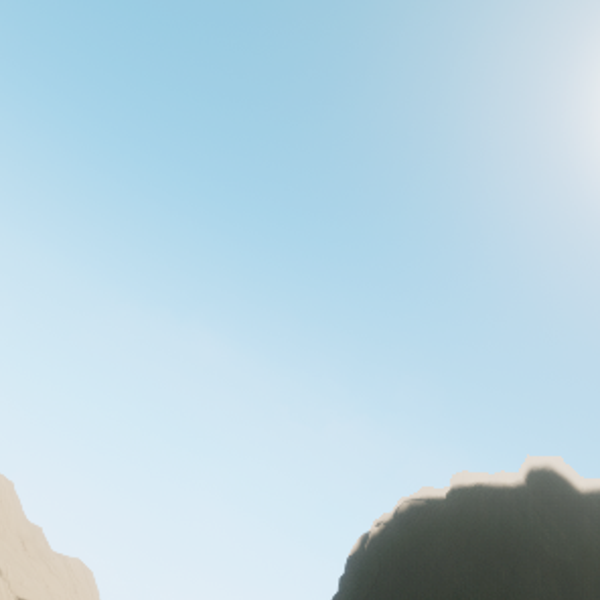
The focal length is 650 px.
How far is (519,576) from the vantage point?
31.6 m

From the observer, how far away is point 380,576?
36218 millimetres

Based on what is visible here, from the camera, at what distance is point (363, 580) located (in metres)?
36.9

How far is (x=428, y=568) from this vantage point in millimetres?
34273

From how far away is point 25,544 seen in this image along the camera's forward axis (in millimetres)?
89698

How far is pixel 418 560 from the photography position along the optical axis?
115 feet

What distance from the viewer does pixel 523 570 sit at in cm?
3152

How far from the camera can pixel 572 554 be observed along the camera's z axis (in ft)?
102

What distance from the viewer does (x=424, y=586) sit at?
34.1 m
